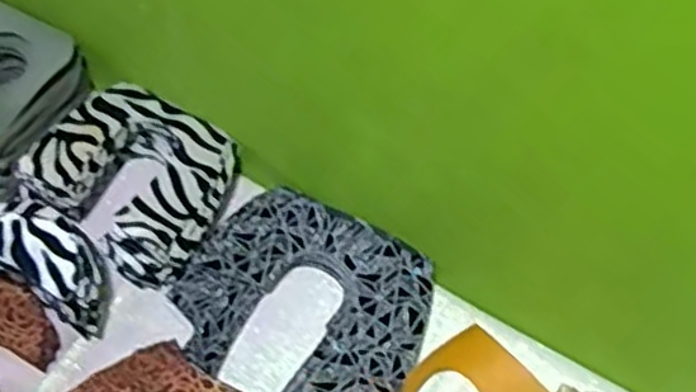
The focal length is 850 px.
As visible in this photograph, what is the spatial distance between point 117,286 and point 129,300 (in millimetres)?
16

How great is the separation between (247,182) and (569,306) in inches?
11.50

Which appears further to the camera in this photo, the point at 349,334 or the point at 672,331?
the point at 349,334

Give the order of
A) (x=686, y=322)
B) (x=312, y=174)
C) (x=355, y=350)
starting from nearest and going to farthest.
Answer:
(x=686, y=322) → (x=355, y=350) → (x=312, y=174)

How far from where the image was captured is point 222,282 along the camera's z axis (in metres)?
0.680

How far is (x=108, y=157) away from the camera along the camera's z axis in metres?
0.715

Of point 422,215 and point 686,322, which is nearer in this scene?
point 686,322

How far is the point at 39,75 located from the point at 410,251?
1.150 feet

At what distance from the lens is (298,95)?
672mm

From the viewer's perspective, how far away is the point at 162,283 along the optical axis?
690mm

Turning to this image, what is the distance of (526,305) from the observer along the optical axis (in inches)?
26.02

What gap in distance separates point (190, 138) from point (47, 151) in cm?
11.9

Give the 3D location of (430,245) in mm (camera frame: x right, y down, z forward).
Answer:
(64, 39, 668)

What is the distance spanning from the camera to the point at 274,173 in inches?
29.20

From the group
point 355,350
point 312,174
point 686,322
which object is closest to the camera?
point 686,322

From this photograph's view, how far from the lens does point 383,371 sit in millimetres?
633

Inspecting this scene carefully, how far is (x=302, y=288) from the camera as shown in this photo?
69.1 centimetres

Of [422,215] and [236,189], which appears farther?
[236,189]

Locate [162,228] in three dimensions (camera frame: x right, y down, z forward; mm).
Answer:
(-148, 26, 669)

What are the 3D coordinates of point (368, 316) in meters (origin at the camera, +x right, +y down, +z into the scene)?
(0.015, 0.094, 0.661)

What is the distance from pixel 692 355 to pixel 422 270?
203 millimetres

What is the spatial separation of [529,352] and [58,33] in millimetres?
488

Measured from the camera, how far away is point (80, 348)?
26.06 inches
